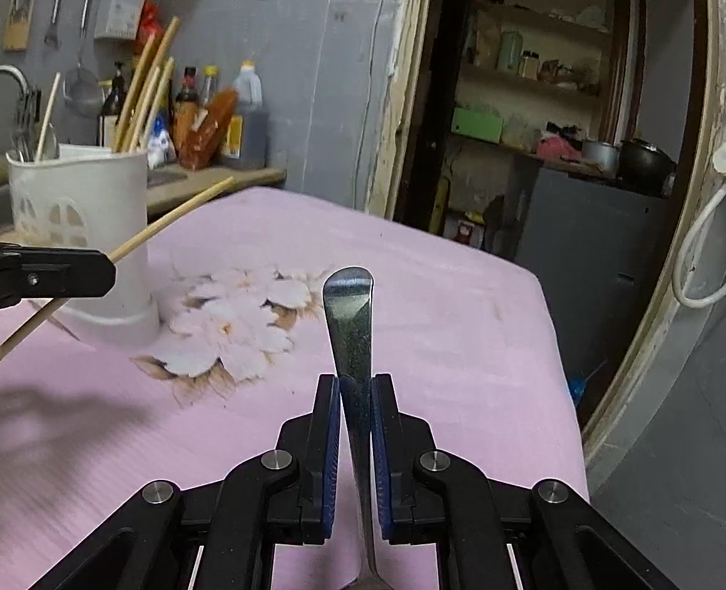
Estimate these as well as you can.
Which one is more in the foreground, the spot at [633, 69] or the spot at [574, 215]?
The spot at [574, 215]
Estimate depth: the spot at [631, 202]. Answer in millimetres.
About 934 millimeters
The spot at [629, 127] nearer to the lens than the spot at [86, 518]? Reply YES or NO.
NO
Say how far the spot at [86, 518] is from the spot at [629, 127]. Answer in millimetres.
About 2059 millimeters
camera to the spot at [544, 406] distance pls
Answer in millimetres.
About 234 millimeters
So how far away from us is the spot at [505, 149] in this picture, in millimetres?
About 1810 millimeters
From the spot at [631, 202], how far is the spot at [544, 406], in millimetres?
About 1045 millimeters
